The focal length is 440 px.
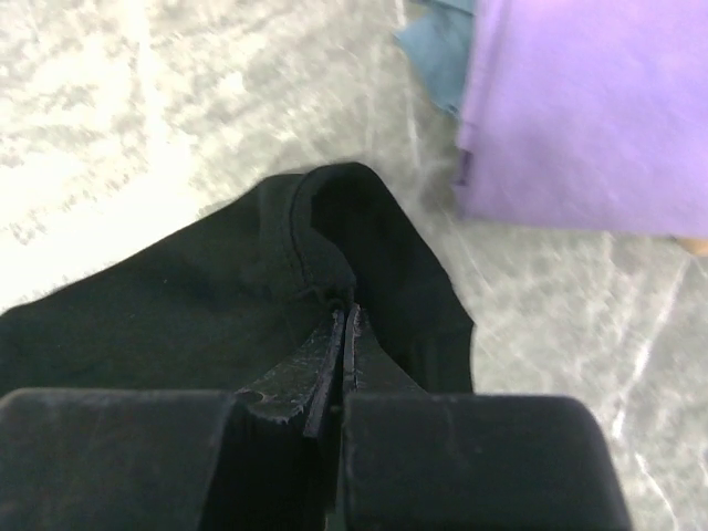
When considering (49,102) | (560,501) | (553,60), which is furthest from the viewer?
(49,102)

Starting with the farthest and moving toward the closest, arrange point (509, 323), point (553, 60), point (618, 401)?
point (618, 401) > point (509, 323) > point (553, 60)

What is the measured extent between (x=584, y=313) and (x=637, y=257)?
43 millimetres

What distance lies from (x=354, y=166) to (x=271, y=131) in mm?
41

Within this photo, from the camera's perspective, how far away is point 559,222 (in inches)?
7.35

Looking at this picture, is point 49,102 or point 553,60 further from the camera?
point 49,102

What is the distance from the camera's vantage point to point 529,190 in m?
0.18

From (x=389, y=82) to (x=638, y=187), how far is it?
0.376 feet

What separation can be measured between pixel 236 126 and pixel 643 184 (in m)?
0.17

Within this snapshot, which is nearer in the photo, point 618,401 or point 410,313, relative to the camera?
point 410,313

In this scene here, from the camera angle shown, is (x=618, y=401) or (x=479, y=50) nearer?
(x=479, y=50)

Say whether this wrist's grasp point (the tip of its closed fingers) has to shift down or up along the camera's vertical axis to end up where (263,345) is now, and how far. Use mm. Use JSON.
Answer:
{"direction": "down", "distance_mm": 21}

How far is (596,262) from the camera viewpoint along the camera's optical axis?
0.781ft

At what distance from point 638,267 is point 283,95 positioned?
0.695ft

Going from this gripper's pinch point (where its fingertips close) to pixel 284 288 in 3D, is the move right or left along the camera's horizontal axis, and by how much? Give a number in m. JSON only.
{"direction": "left", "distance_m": 0.030}

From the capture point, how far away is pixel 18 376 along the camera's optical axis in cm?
20.0

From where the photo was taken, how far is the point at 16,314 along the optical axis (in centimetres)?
19.2

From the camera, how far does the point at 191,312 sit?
0.665ft

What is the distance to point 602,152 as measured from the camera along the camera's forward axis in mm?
164

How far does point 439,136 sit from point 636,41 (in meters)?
0.09

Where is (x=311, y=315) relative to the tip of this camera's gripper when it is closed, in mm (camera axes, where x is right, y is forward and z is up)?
(-18, 51, -6)

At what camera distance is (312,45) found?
0.19m

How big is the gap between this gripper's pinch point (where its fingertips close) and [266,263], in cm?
6.0

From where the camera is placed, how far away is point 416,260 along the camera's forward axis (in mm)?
201

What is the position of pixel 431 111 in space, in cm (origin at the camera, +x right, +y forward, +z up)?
(3.3, 20.7, 7.2)

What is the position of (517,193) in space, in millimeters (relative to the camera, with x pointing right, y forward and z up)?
(63, 177, 29)

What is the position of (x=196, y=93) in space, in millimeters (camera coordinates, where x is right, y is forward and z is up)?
(-72, 187, 74)
